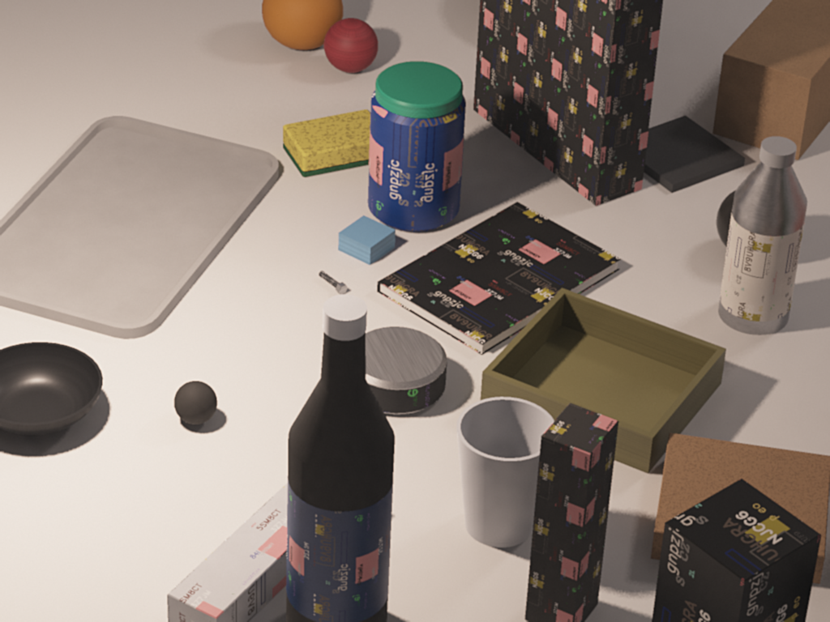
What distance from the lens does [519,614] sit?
73.02 inches

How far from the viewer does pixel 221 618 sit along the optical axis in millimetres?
1794

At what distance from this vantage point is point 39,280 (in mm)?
2170

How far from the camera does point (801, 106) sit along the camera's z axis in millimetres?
2349

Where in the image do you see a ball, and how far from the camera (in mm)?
[351,45], 2446 mm

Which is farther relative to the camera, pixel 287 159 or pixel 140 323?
pixel 287 159

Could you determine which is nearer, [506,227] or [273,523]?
[273,523]

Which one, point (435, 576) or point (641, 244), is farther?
point (641, 244)

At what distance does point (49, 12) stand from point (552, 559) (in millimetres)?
1028

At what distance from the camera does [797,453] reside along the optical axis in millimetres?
1976

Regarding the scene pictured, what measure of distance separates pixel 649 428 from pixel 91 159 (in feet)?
2.081

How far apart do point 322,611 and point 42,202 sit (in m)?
0.652

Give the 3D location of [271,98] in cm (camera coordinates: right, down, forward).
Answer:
(-14.3, -21.3, 243.8)

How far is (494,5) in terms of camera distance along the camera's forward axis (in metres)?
2.340

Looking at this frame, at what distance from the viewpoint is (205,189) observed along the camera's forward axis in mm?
2298

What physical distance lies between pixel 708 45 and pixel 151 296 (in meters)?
0.722

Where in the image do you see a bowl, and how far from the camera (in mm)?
(45, 387), 2047 mm

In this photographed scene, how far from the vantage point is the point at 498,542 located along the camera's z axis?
1.910m

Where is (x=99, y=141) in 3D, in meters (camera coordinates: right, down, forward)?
(-0.305, -0.164, 2.357)
